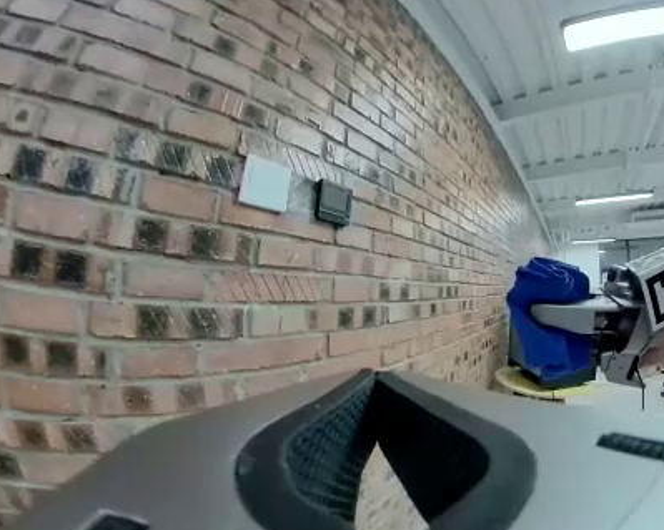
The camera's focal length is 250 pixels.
Q: What's the camera's distance to the surface at (550, 366)?
A) 8.0in
B) 16.1in
A: A
Q: nearer the camera? the surface at (198, 113) or the surface at (302, 409)
A) the surface at (198, 113)
B) the surface at (302, 409)
A: B
Q: What's the spatial distance between the surface at (470, 391) and the surface at (198, 113)?
A) 36.3in
B) 130.1in
C) 68.7in
D) 19.2in
A: D
